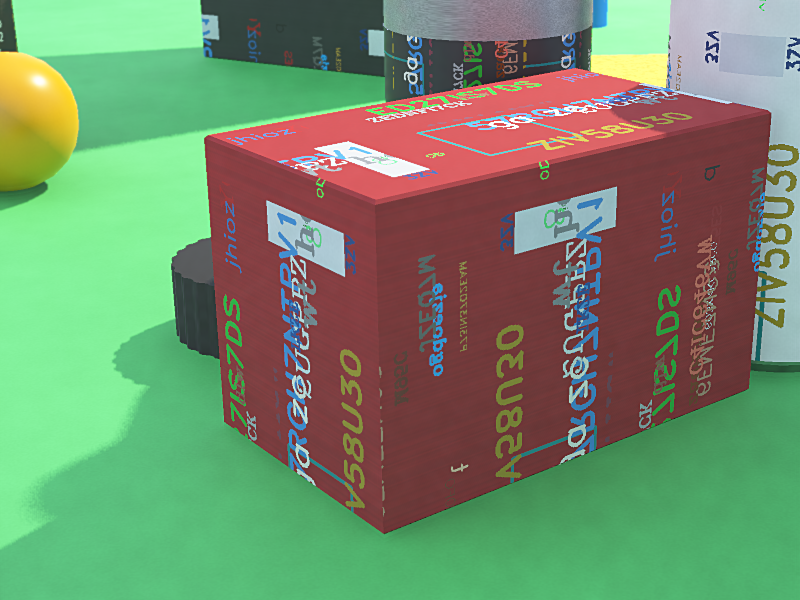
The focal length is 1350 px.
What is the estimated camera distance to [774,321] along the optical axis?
37.7cm

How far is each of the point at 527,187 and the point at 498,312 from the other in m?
0.029

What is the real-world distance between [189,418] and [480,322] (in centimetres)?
10.0

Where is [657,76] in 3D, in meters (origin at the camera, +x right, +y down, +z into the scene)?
(0.121, -0.105, 0.633)

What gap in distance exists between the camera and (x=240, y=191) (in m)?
0.324

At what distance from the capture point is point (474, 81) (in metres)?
0.403

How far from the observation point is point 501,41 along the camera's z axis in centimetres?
39.8

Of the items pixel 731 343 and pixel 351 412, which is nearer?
pixel 351 412

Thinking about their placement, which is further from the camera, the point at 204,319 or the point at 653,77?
the point at 653,77

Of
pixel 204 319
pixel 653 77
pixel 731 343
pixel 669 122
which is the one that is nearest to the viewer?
pixel 669 122

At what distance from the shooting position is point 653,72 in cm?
64.2

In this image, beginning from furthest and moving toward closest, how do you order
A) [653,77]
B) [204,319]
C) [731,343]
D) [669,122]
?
1. [653,77]
2. [204,319]
3. [731,343]
4. [669,122]

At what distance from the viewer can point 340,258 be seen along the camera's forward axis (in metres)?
0.294

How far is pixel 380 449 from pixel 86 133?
1.354 feet

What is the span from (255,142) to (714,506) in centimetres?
13.9

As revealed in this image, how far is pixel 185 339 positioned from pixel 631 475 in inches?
5.92

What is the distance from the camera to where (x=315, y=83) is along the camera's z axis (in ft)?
2.512

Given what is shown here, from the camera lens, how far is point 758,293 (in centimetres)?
37.5

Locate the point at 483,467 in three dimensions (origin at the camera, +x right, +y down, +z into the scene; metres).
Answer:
(0.020, 0.040, 0.320)

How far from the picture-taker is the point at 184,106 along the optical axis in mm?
717

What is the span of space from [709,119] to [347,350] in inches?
4.41

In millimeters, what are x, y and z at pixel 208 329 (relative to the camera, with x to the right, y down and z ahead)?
(-57, 9, 402)

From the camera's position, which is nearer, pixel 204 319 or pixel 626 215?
pixel 626 215
